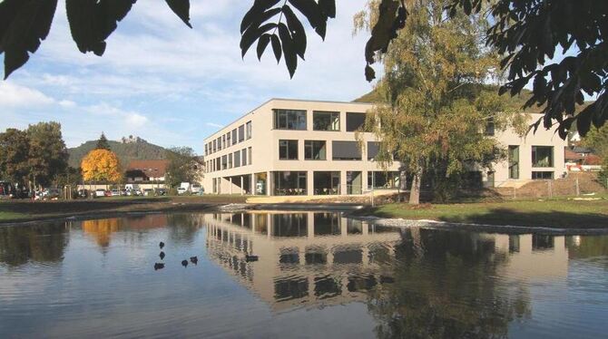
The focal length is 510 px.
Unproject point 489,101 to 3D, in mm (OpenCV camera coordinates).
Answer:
(10580, -3906, 28969)

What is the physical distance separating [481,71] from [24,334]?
88.3 feet

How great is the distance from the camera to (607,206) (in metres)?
25.8

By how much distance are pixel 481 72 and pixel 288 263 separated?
66.7 feet

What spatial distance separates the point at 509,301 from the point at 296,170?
4837 centimetres

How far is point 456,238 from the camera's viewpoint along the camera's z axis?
18.1 m

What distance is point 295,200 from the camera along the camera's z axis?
4938 cm

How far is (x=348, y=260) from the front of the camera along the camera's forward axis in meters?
14.0

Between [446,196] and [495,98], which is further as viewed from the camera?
[446,196]

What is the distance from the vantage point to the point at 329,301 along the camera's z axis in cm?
934

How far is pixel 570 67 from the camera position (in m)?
3.51

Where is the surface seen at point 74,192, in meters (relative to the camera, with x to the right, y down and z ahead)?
(-29.99, 3.03, 66.50)

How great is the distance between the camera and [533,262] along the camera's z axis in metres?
13.1

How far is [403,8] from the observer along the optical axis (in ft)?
11.2

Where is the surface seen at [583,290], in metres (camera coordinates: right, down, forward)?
(5.42, 2.35, 9.87)

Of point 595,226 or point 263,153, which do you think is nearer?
point 595,226

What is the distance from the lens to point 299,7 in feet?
6.88

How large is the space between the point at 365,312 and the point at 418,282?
2.69m

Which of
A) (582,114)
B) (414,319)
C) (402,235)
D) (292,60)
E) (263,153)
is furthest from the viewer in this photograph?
(263,153)

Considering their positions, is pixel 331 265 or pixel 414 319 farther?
pixel 331 265

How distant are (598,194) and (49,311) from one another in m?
40.1

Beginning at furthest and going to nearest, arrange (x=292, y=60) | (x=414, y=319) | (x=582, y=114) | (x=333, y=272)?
(x=333, y=272) → (x=414, y=319) → (x=582, y=114) → (x=292, y=60)

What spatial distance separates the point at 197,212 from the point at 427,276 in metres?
28.6
